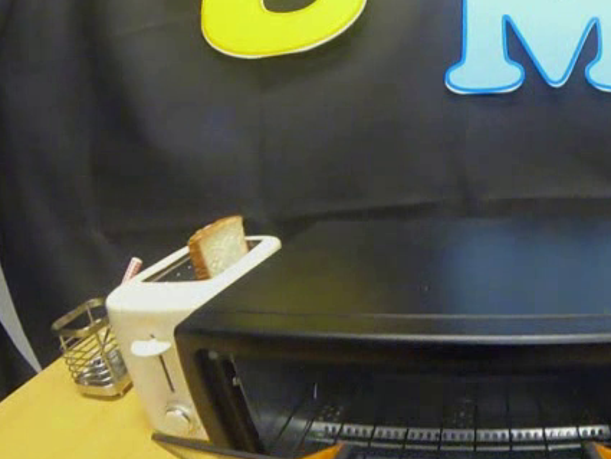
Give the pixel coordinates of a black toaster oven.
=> (x=495, y=315)
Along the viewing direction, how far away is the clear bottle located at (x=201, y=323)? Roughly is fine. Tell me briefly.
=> The camera can't see the clear bottle from here.
